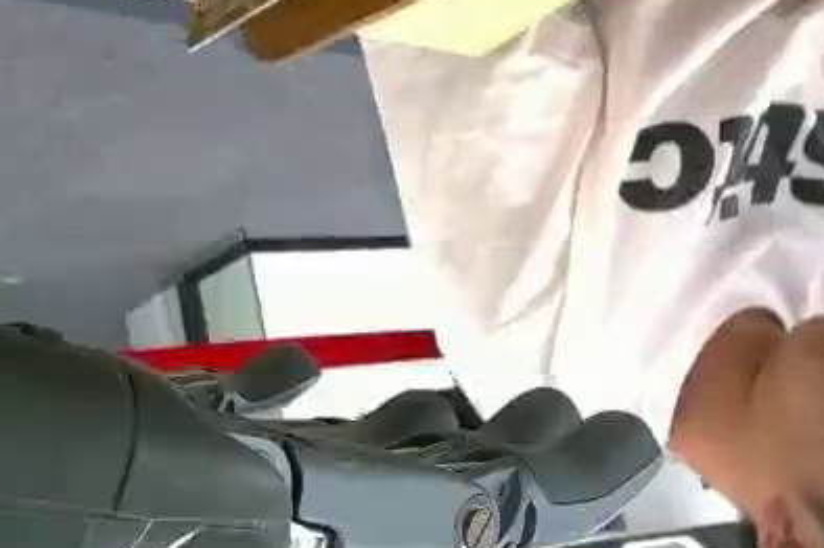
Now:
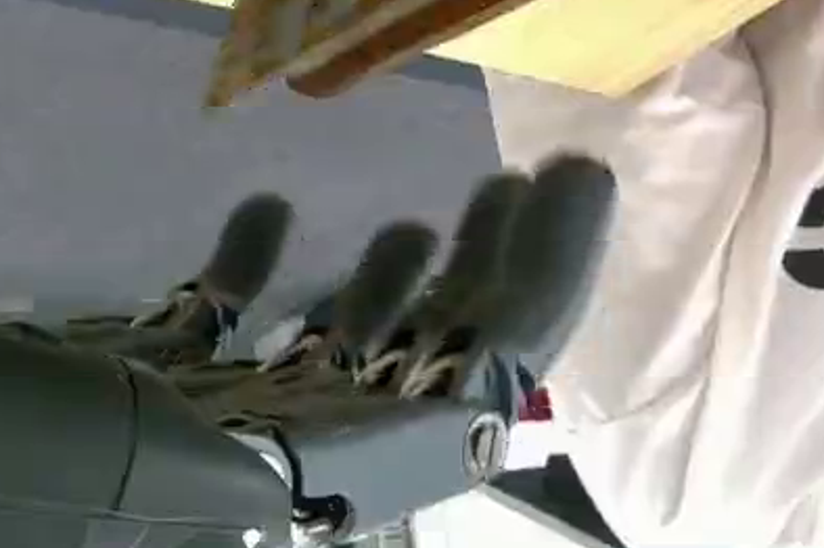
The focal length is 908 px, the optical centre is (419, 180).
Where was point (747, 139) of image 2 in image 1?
[588, 89]
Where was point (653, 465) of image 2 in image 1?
[525, 366]
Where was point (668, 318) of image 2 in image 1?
[529, 243]
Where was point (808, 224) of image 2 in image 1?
[637, 159]
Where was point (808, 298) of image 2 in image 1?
[640, 219]
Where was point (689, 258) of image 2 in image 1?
[544, 193]
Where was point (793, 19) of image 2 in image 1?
out of view
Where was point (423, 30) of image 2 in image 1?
[359, 20]
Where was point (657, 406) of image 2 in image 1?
[525, 318]
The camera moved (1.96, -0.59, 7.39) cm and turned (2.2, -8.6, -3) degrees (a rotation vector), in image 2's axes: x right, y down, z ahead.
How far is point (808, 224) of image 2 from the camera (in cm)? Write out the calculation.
Match in image 1: (637, 159)
Lens distortion: small
Without the rotation = (637, 159) rotated by (-2.2, 8.6, 3) degrees = (788, 209)
Parallax in x = 788 - 808 = -20 px
Pixels from centre = 788 - 419 = 369 px
Depth = (focal length * move right - pixels from centre * move ahead) / parallax = (908 * 1.96 - 369 * 7.39) / (-20) = (1779.68 - 2726.91) / (-20) = -947.23 / (-20) = 47.4 cm
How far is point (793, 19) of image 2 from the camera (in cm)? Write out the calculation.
Match in image 1: out of view, so can't triangulate
Estimated depth ~ 50.7 cm
